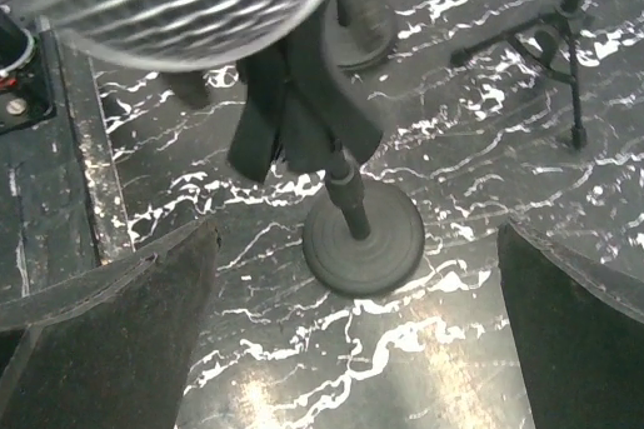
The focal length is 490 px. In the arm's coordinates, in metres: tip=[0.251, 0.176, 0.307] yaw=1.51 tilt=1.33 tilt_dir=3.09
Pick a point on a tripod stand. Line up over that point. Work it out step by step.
Tripod stand: pixel (558, 25)
Where the gripper would land: (373, 347)
Offset right in the image ≈ 0.166 m
Offset up in the image ≈ 0.251 m
Image right, in the arm's axes = (cos(yaw), sin(yaw)) = (cos(1.51), sin(1.51)) = (0.061, 0.998)
Image up, in the arm's axes = (-sin(yaw), cos(yaw)) = (-0.998, 0.061)
Move = offset right * image right + offset up * image up = 0.166 * (0.061, 0.998) + 0.251 * (-0.998, 0.061) = (-0.240, 0.181) m
New position = tip + move = (0.251, 0.176) + (-0.240, 0.181) = (0.011, 0.357) m
Length of the move = sqrt((-0.240)^2 + 0.181^2) = 0.301 m
Lined up already (within 0.02 m)? 0.301 >= 0.02, so no
